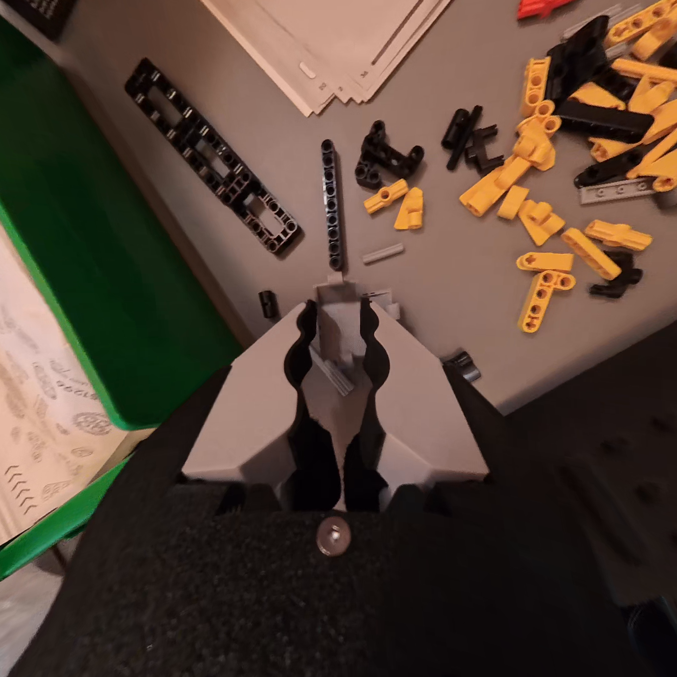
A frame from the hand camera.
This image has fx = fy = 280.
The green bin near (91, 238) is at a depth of 116 millimetres.
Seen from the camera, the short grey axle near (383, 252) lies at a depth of 160 millimetres.
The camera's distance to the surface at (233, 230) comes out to 182 millimetres.
